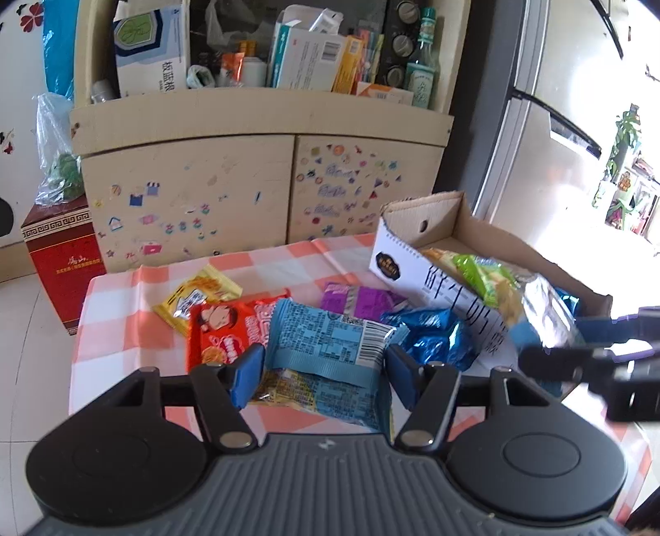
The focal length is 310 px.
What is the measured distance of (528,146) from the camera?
399 mm

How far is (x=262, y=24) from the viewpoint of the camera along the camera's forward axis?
1.027 ft

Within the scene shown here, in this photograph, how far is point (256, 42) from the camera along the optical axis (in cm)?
29.7

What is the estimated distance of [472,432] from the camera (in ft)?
0.187

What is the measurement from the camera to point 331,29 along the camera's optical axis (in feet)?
0.898

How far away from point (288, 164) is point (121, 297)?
26.1cm

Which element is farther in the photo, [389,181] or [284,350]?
[389,181]

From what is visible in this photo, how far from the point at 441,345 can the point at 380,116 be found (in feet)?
1.033

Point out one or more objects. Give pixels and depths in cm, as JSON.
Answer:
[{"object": "pink-and-white checked tablecloth", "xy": [289, 260], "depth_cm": 40.0}, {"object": "crumpled shiny blue packet", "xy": [433, 334], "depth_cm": 24.1}, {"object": "purple wrapper", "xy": [363, 299], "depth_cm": 29.0}, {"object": "yellow packet", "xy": [198, 295], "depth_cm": 29.2}, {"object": "barcode", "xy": [373, 345], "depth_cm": 14.4}]

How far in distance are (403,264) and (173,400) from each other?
29.2 cm

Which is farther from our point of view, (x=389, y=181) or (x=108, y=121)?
(x=389, y=181)

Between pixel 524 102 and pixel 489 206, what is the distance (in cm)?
19.7

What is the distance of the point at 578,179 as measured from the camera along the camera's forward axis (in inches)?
21.70

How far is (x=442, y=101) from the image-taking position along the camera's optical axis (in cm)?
42.3

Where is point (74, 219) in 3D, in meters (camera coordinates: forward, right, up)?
(0.412, -0.457, 0.104)

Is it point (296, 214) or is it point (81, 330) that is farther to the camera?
point (296, 214)

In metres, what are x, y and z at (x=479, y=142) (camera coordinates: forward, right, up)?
(0.476, 0.281, 0.246)

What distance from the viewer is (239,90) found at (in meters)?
0.287
